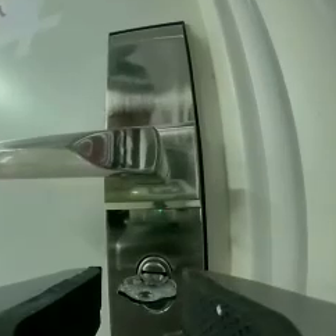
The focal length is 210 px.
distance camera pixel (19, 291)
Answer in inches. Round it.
2 in or so.
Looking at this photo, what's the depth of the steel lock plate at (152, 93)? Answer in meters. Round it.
The steel lock plate at (152, 93) sits about 0.14 m away.
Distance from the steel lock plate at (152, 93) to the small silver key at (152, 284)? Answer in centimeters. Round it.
The distance is about 12 cm.
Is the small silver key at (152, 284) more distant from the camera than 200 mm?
No
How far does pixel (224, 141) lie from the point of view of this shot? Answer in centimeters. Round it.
About 13 cm.
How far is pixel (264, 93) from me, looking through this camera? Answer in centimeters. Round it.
That's 12 cm.
